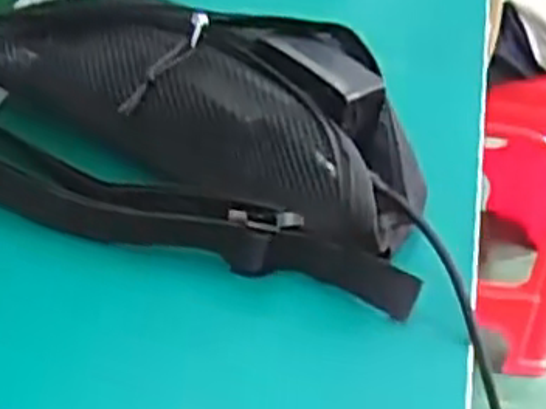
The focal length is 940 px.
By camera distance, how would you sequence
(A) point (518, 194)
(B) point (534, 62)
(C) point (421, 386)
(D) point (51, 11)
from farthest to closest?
(A) point (518, 194) > (B) point (534, 62) > (D) point (51, 11) > (C) point (421, 386)

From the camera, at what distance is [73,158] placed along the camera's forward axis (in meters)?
0.503

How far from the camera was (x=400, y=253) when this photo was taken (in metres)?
0.489

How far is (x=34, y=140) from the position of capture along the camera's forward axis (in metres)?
0.515

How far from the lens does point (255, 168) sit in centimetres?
50.2

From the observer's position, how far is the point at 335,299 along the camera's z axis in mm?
474

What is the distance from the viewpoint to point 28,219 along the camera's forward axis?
49.0 cm

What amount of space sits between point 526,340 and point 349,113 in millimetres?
943

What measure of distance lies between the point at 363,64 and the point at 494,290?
851 mm

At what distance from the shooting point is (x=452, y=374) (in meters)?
0.463

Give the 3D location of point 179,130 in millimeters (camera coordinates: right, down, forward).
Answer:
(-51, -40, 507)

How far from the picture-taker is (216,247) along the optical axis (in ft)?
1.567

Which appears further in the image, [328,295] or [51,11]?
[51,11]

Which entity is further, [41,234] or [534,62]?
[534,62]

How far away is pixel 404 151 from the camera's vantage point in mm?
514

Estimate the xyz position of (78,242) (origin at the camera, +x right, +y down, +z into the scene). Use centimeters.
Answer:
(-10.2, 2.0, 48.8)

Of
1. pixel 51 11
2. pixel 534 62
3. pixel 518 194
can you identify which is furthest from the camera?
pixel 518 194

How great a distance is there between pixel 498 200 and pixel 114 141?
117.8 centimetres

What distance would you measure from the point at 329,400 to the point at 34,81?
0.243 metres

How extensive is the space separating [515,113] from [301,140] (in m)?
0.742

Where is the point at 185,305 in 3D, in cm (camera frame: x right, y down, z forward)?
(-4.4, 5.1, 47.6)

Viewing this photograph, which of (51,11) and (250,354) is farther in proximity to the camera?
(51,11)

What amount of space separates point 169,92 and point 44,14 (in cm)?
10.9
